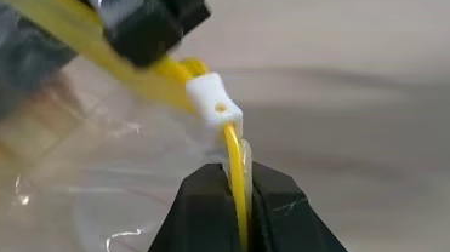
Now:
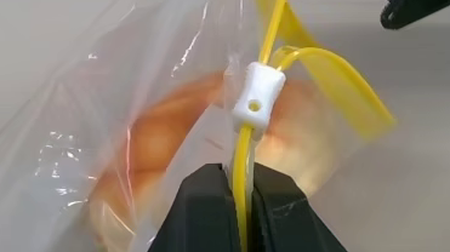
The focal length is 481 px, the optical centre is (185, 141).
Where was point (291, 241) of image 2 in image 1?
on the gripper
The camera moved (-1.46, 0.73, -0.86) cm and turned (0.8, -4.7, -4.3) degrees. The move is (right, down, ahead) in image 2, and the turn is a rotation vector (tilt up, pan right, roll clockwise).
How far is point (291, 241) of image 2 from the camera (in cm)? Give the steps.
Same point in image 1: it moves with the camera, so can't triangulate
Estimated depth ≈ 6.8 cm
